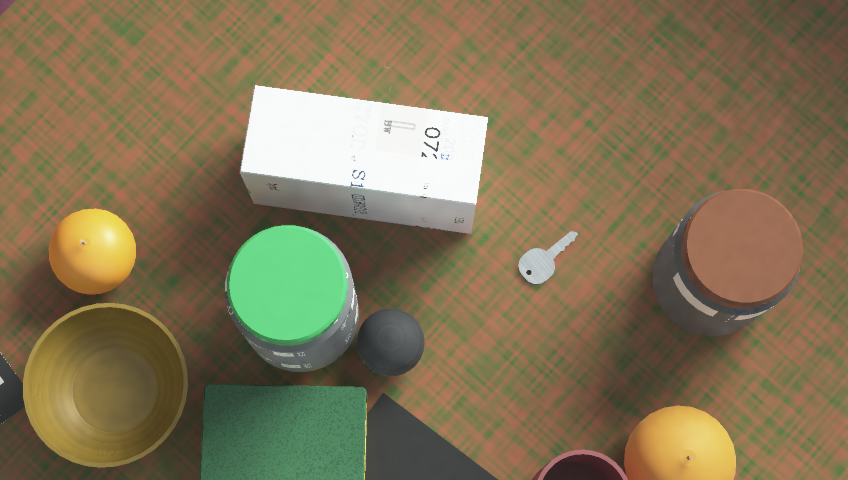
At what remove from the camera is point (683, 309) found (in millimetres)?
1115

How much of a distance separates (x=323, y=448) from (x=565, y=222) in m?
0.244

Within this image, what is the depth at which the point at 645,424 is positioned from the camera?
1.104m

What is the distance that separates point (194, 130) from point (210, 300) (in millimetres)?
130

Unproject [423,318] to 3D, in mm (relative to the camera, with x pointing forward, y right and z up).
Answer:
(1170, 0, -57)

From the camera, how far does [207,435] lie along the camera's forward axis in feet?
3.690

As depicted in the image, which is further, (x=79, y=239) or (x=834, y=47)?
(x=834, y=47)

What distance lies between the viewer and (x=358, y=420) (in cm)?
112.7

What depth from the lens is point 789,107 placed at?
1203 mm

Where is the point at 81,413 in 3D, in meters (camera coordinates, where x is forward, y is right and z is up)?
(1.150, -0.246, -0.125)

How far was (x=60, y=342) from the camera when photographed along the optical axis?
1.141 meters

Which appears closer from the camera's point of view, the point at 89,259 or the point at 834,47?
the point at 89,259

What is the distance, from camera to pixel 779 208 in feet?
3.474

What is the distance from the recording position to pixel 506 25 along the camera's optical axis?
47.81 inches

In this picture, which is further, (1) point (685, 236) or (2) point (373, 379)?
(2) point (373, 379)

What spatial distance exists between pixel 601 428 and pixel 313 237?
0.267 metres

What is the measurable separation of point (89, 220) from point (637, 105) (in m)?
0.412
